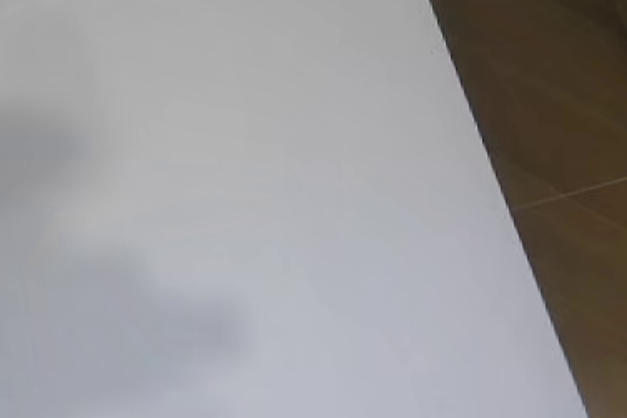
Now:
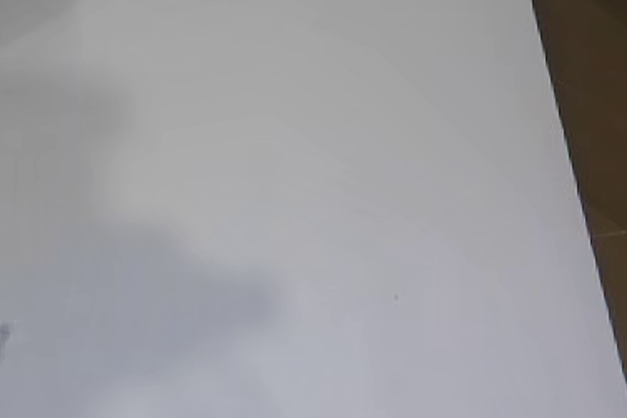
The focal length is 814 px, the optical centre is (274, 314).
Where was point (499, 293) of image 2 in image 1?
[426, 274]
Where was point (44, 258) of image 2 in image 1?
out of view
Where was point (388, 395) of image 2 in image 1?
[329, 389]
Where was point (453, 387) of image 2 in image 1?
[391, 372]
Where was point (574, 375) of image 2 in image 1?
[508, 345]
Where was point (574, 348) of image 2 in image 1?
[505, 319]
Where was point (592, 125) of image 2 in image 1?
[520, 94]
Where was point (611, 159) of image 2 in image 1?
[542, 124]
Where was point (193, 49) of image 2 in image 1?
[93, 68]
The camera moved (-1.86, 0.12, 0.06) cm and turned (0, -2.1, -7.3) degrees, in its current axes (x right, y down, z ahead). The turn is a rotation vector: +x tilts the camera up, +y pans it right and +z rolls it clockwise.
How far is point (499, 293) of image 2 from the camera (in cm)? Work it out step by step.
Same point in image 1: (426, 274)
Lens distortion: small
Corrected for the turn = (426, 274) rotated by (0, 2.1, 7.3) degrees = (461, 295)
Shift in x = 461 - 499 = -38 px
Pixels from centre = 461 - 274 = 187 px
Depth = (focal length * move right - pixels from centre * move ahead) / shift = (814 * (-1.86) - 187 * 0.06) / (-38) = (-1514.04 - 11.22) / (-38) = -1525.26 / (-38) = 40.1 cm
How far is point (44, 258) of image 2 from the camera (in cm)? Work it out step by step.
Same point in image 1: out of view, so can't triangulate
Depth ~ 38.5 cm
